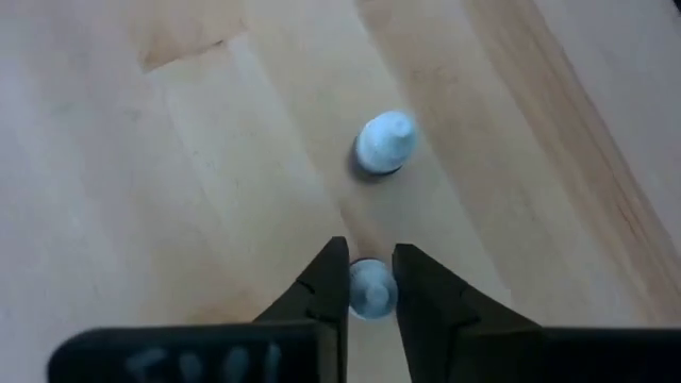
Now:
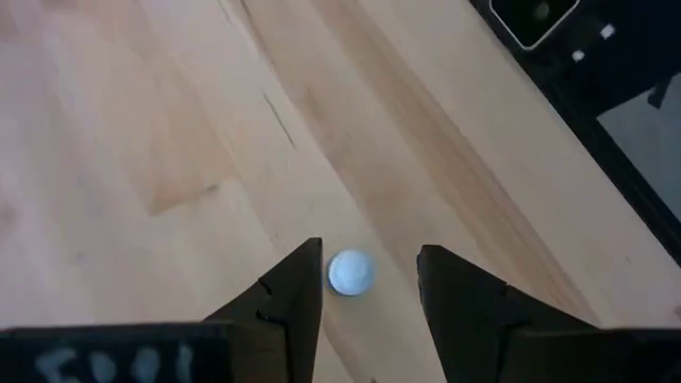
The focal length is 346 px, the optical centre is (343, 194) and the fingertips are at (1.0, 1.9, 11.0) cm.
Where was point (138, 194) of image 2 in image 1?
[132, 42]
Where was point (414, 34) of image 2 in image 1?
out of view
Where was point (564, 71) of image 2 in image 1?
out of view
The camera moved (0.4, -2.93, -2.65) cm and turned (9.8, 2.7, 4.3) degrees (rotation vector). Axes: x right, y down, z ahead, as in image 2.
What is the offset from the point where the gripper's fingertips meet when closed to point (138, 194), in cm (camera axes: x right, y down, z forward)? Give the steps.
Match in image 1: (132, 42)
Lens distortion: small
Without the rotation = (132, 42) rotated by (-9.8, -2.7, -4.3) degrees = (113, 121)
Disparity in y = 121 - 194 = -73 px
Pixels from centre = 121 - 194 = -73 px
Depth = (focal length * move down - pixels from centre * move ahead) / disparity = (346 * (-2.93) - (-73) * (-2.65)) / (-73) = (-1013.78 - 193.45) / (-73) = -1207.23 / (-73) = 16.5 cm
Right of the camera = (x - centre x) * depth / focal length = (138 - 343) * 16.5 / 346 = -9.8 cm
Down from the camera = (y - centre y) * depth / focal length = (194 - 194) * 16.5 / 346 = 0.0 cm
Offset = (right, down, depth) - fingertips = (-9.8, 0.0, 16.5) - (1.0, 1.9, 11.0) = (-10.8, -1.9, 5.5) cm
Would the fingertips close on that exact spot? no
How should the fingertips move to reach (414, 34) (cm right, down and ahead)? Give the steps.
Match in image 1: out of view, so can't triangulate
Estimated depth ~ 21.4 cm
Right of the camera = (x - centre x) * depth / focal length = (414 - 343) * 21.4 / 346 = 4.4 cm
Down from the camera = (y - centre y) * depth / focal length = (34 - 194) * 21.4 / 346 = -9.9 cm
Offset = (right, down, depth) - fingertips = (4.4, -9.9, 21.4) - (1.0, 1.9, 11.0) = (3.4, -11.8, 10.4) cm
Would the fingertips close on that exact spot? no
